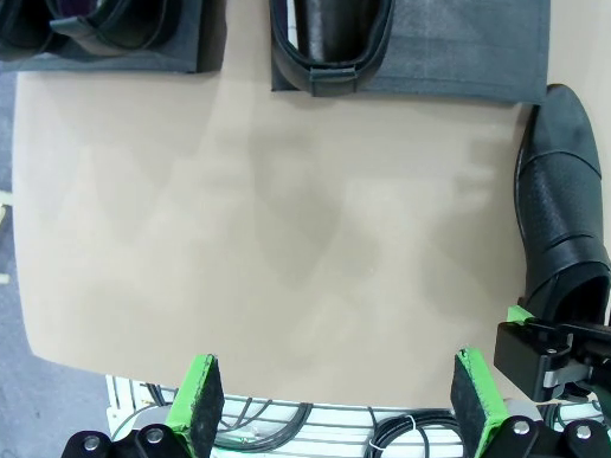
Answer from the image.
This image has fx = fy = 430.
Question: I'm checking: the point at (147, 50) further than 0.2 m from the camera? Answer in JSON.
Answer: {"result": true}

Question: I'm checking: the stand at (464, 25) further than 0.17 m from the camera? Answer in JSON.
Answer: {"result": true}

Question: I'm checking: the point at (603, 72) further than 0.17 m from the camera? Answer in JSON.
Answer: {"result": true}

